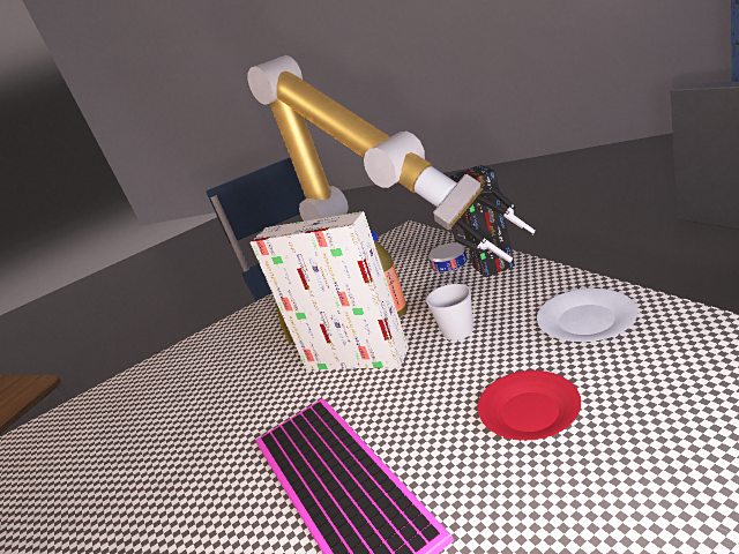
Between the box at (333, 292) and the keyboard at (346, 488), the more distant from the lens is the box.
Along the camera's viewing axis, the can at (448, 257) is 1189 millimetres out.
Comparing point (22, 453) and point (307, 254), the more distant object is point (22, 453).
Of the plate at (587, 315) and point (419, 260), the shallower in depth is the plate at (587, 315).
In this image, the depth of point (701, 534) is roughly 547 millimetres.
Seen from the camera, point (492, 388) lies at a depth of 803 millimetres.
